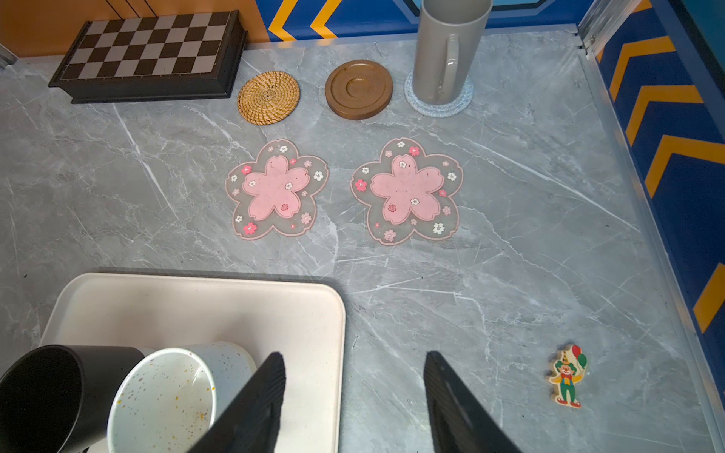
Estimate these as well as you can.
Input: Left/right offset of the grey-blue coaster @ (444, 110) with respect to the end effector? Round it.
Output: Right 0.14 m.
Input: Left/right offset of the black mug @ (59, 387) with respect to the end effector? Round it.
Output: Left 0.27 m.
Input: Left/right offset of the tall grey mug @ (444, 33) with respect to the end effector? Round it.
Output: Right 0.11 m.
Input: can u tell if the brown coaster @ (358, 87) is left or right of gripper
Output: Right.
Input: How far forward of the tool tip is the black mug @ (59, 387), along the tool axis? Round it.
Output: 0.08 m.
Input: Along the approach direction, how far is the tall grey mug @ (444, 33) past the fingertips? Round it.
Output: 0.29 m.
